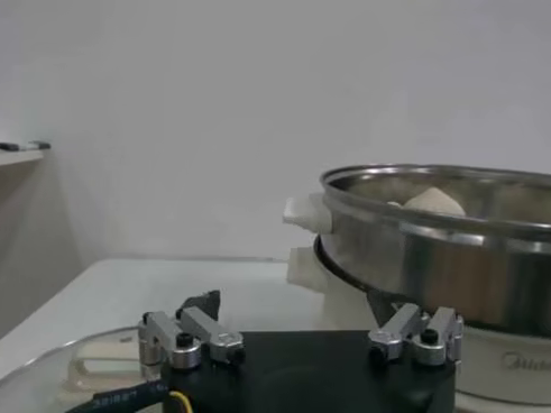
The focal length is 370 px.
**Question:** How much distance separates the camera from the point at (178, 282)?
A. 228.6 cm
B. 429.6 cm
C. 64.7 cm
D. 121.6 cm
**Answer:** C.

**Question:** closer one? the point at (306, 199) / the point at (143, 246)
A. the point at (143, 246)
B. the point at (306, 199)
**Answer:** B.

**Question:** in the picture how much farther away the point at (54, 61) is than the point at (70, 349)
A. 32.4 cm
B. 21.5 cm
C. 74.1 cm
D. 49.0 cm
**Answer:** B.

**Question:** Judging from the image, how far is the point at (325, 73) from the point at (178, 282)?
A. 9.4 cm
B. 45.1 cm
C. 20.5 cm
**Answer:** B.

**Question:** From the viewpoint of this shot, is the point at (325, 73) under 90 cm away?
A. Yes
B. No
**Answer:** A.

**Question:** Looking at this photo, what's the depth of the point at (250, 384)?
A. 58.4 cm
B. 22.1 cm
C. 35.9 cm
D. 13.6 cm
**Answer:** D.

